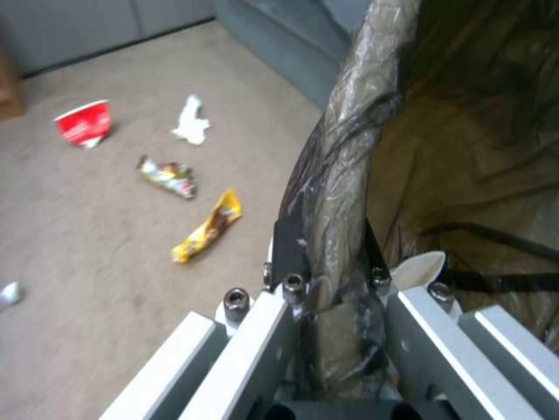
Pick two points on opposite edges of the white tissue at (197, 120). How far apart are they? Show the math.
Physical span ≈ 10.9 cm
Opposite edges: (180, 112), (209, 127)
Span in the image = √((209 - 180)² + (127 - 112)²) = 33 px
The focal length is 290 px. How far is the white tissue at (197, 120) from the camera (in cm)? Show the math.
Depth = focal length · physical span / span in the image = 290 · 10.9 / 33 = 95.8 cm
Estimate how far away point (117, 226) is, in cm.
75.8
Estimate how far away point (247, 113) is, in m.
1.042
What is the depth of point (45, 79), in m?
1.286
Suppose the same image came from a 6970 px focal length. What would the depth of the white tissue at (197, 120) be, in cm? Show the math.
Depth = focal length · physical span / span in the image = 6970 · 10.9 / 33 = 2302.2 cm
